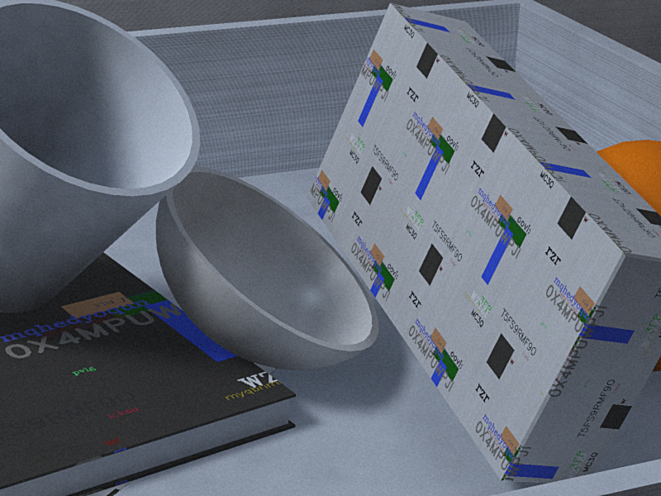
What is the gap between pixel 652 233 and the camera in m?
0.46

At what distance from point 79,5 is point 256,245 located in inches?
19.24

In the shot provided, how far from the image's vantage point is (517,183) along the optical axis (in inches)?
19.15

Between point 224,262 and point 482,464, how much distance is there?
13.2 cm

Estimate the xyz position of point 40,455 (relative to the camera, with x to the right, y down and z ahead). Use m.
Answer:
(-0.088, 0.063, 0.476)

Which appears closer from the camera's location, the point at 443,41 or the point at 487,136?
the point at 487,136

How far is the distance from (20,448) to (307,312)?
5.33 inches

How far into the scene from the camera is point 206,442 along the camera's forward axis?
50.3 centimetres

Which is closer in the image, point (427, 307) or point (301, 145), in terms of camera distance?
point (427, 307)

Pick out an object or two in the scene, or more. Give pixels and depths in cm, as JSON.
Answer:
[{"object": "box", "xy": [495, 246], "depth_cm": 49.2}]

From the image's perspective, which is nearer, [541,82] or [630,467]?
[630,467]

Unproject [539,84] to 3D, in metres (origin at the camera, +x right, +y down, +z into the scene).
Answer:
(0.100, -0.078, 0.748)

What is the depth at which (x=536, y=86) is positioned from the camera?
0.75 meters

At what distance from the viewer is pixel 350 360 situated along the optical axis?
56.6 centimetres

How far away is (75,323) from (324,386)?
0.302 ft

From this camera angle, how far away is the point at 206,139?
717mm

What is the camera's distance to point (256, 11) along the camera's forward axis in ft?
3.50

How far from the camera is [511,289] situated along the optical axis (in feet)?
1.58
